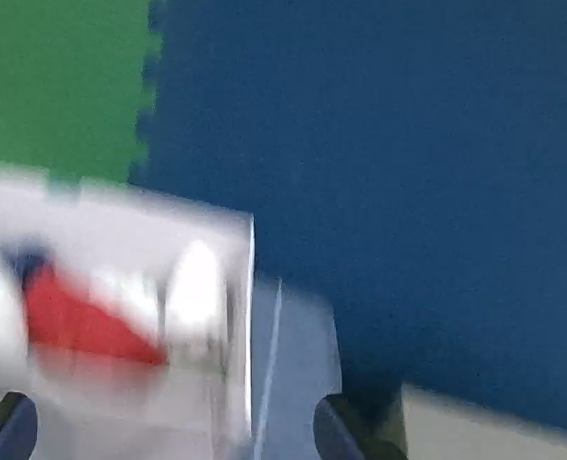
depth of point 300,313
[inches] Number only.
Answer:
20.5
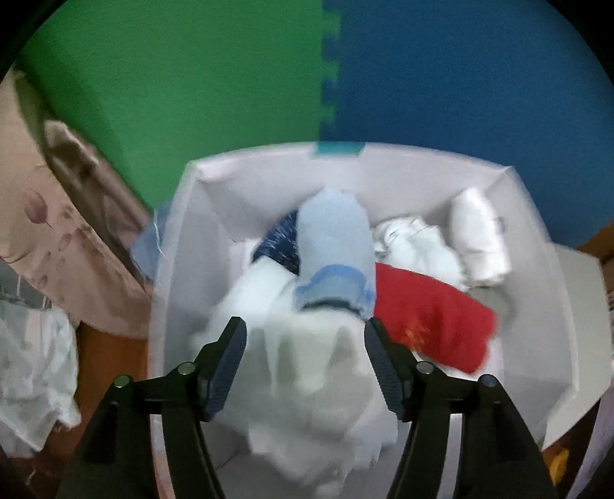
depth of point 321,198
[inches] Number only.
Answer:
7.5
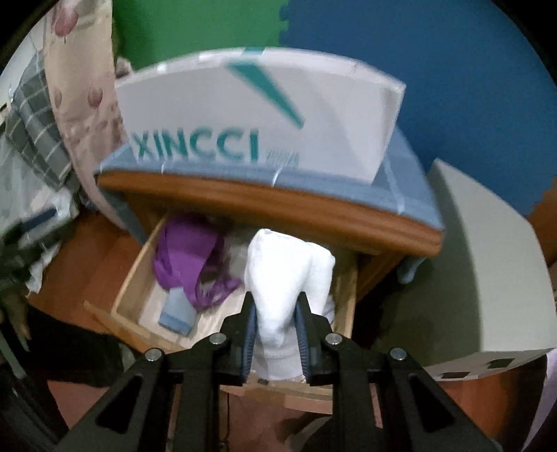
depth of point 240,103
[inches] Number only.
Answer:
6.2
